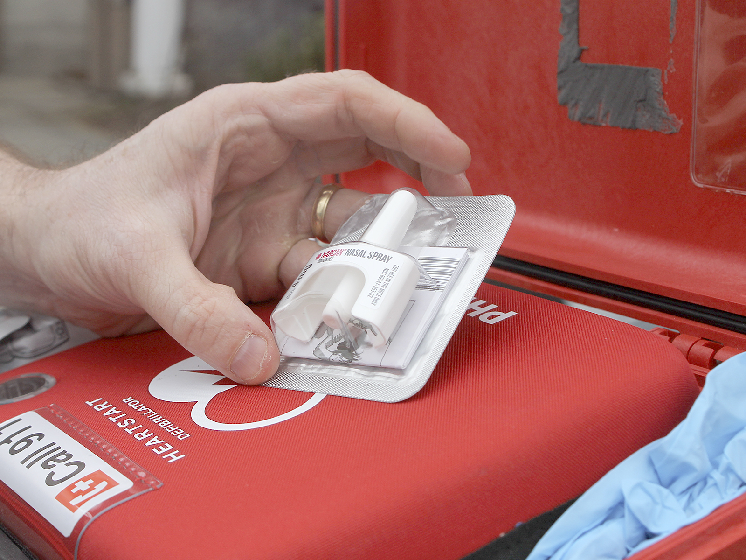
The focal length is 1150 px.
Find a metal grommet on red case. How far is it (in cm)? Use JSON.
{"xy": [17, 388], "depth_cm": 39.4}
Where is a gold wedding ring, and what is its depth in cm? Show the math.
Pixel: (322, 211)
Endpoints: (315, 238), (330, 183)
Size in pixels = sqrt((330 - 315)^2 + (238 - 183)^2) = 57 px
Real size: about 2.3 cm
Depth = focal length * real size / size in pixels = 1150 * 2.3 / 57 = 46.4 cm
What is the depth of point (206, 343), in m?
0.362
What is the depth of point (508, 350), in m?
0.363
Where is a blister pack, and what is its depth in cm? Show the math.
Pixel: (387, 295)
Endpoints: (279, 387), (504, 196)
Size in pixels = sqrt((504 - 279)^2 + (387 - 196)^2) = 295 px
Real size: about 9.4 cm
Depth = focal length * real size / size in pixels = 1150 * 9.4 / 295 = 36.6 cm
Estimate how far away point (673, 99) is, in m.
0.401
